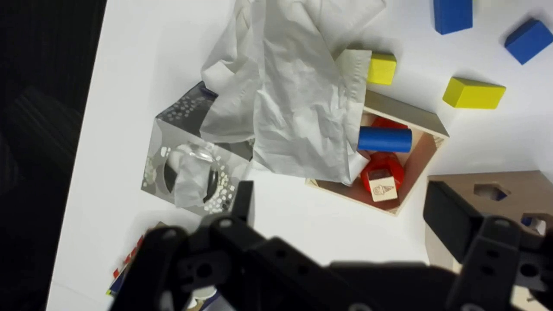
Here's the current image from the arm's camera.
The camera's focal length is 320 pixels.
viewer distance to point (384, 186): 39.9 centimetres
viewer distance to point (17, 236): 199.3 centimetres
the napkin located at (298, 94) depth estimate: 33.9 centimetres
